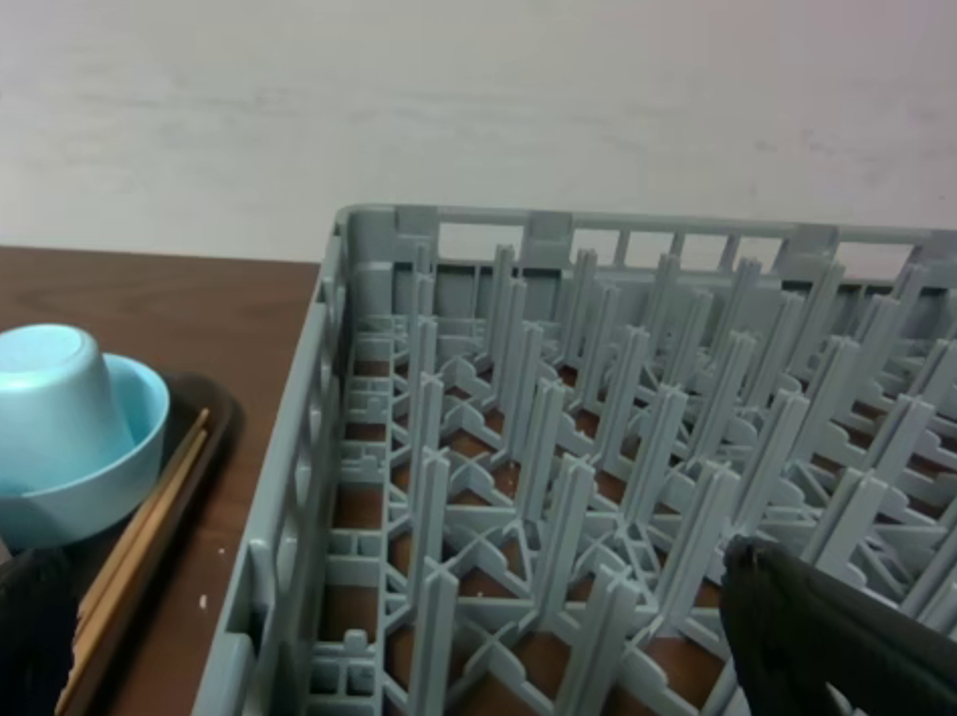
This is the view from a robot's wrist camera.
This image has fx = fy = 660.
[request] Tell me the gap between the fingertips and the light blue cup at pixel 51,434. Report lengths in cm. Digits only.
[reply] 23.5
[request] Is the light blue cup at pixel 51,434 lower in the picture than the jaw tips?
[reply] no
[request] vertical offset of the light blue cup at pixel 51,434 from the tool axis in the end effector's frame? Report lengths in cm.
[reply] 7.5 down
